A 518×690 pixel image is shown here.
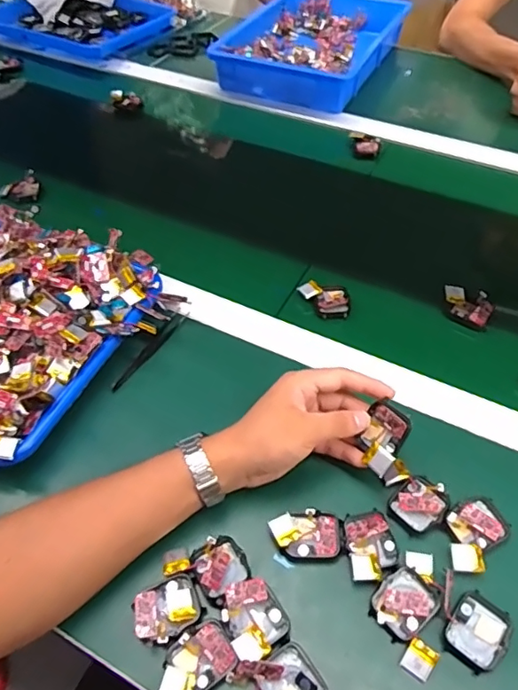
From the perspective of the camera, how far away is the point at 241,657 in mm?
348

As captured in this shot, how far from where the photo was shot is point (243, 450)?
39.8cm

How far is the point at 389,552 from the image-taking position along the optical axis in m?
0.403

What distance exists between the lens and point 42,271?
0.496m

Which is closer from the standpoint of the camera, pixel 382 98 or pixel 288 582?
pixel 288 582

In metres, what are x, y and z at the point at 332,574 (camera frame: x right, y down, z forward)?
(0.056, 0.174, 0.402)

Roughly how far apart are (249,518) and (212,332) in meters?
0.206

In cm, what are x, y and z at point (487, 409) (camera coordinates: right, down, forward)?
(20.7, 5.8, 47.8)

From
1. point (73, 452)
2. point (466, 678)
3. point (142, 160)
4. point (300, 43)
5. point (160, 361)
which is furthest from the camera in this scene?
point (142, 160)

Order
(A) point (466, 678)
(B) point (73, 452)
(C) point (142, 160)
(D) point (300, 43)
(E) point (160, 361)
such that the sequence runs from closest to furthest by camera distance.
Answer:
(A) point (466, 678) < (B) point (73, 452) < (E) point (160, 361) < (D) point (300, 43) < (C) point (142, 160)

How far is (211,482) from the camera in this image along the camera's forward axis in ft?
1.294

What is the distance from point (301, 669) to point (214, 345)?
29.9 cm

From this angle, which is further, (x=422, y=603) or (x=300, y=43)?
(x=300, y=43)

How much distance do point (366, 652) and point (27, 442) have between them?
30.7cm

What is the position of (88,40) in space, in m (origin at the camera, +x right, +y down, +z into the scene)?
(-0.300, -0.536, 0.931)

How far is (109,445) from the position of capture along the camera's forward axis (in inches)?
18.85

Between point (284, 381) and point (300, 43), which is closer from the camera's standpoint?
point (284, 381)

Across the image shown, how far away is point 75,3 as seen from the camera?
975mm

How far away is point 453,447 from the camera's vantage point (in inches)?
18.44

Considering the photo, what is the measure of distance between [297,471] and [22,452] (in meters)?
0.228

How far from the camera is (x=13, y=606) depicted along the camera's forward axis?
344mm

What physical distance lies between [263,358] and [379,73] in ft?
2.318

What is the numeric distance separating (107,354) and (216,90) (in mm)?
583
